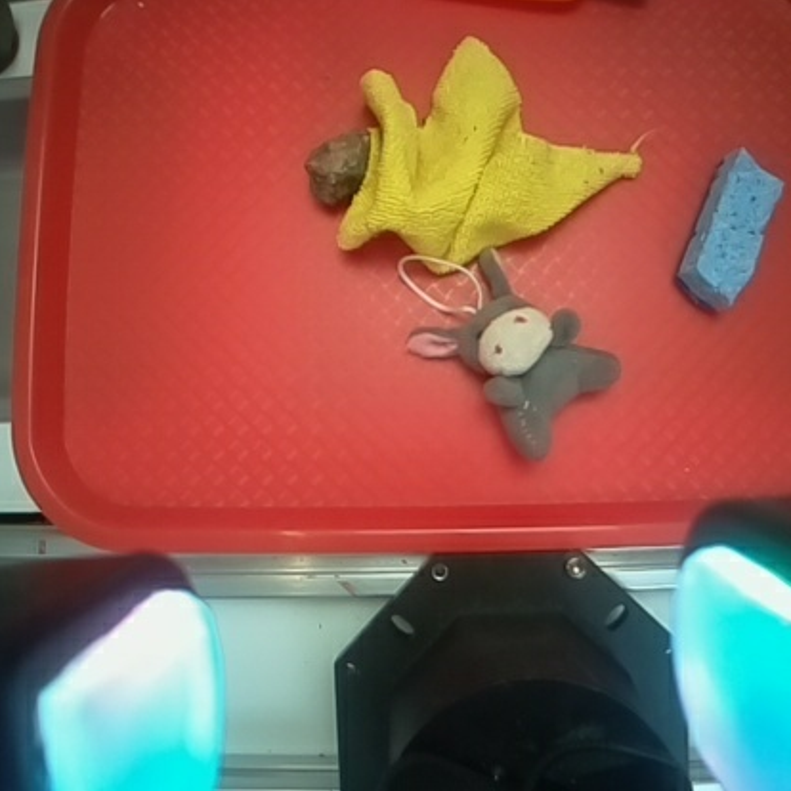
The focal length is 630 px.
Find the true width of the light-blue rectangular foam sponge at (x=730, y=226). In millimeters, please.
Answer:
My estimate is 31 millimeters.
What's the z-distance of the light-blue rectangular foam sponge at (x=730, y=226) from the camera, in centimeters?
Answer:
Its depth is about 28.6 centimeters.
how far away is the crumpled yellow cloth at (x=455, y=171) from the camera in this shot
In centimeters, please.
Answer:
It's roughly 27.7 centimeters from the lens.
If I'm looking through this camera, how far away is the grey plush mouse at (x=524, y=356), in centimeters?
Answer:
I'd say 26.5 centimeters.
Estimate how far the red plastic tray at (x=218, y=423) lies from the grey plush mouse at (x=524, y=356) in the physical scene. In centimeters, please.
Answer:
roughly 14.7 centimeters
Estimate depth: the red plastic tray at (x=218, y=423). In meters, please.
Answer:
The depth is 0.296 meters.
